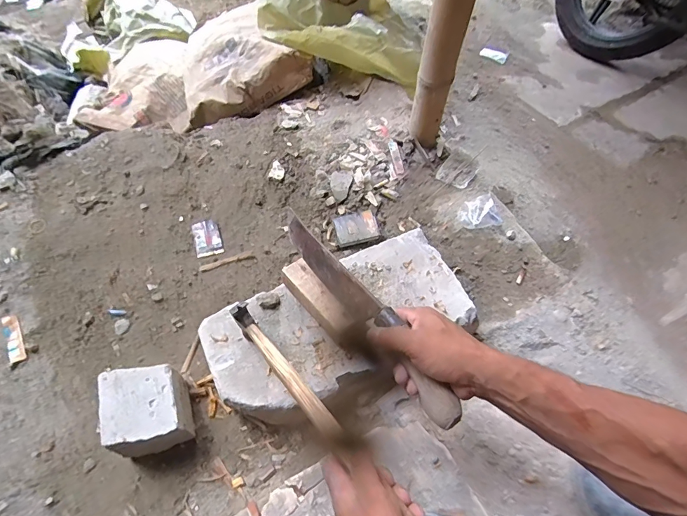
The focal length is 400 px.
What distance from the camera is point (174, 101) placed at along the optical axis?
1.158 m

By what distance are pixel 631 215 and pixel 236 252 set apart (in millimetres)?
1065

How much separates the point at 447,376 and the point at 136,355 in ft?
1.795

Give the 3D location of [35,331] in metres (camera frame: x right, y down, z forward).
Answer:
(-0.537, 0.129, 0.691)

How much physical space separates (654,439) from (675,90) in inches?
63.60

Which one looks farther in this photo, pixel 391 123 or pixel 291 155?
pixel 391 123

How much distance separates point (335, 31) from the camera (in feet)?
3.322

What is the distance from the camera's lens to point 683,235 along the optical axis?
104.8 centimetres

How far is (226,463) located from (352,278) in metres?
0.355

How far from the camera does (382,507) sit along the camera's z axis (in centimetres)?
36.7

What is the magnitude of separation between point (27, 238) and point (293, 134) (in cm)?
59.0

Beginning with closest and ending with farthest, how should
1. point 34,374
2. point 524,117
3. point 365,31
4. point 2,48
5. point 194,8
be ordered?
1. point 34,374
2. point 365,31
3. point 2,48
4. point 524,117
5. point 194,8

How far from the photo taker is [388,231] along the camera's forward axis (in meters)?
0.851

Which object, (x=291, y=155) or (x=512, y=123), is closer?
(x=291, y=155)

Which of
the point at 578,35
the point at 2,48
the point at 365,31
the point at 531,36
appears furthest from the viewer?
the point at 531,36

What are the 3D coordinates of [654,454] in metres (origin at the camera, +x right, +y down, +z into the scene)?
(0.257, 0.162, 0.327)

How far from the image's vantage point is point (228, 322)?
0.623 meters

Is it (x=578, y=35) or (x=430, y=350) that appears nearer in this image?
(x=430, y=350)

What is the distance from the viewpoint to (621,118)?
1.388 m

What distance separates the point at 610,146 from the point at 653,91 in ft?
1.166

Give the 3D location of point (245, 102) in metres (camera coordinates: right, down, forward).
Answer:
(-0.265, -0.417, 1.065)

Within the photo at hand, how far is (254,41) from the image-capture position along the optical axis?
1051 millimetres

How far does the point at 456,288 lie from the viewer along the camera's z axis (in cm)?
67.1
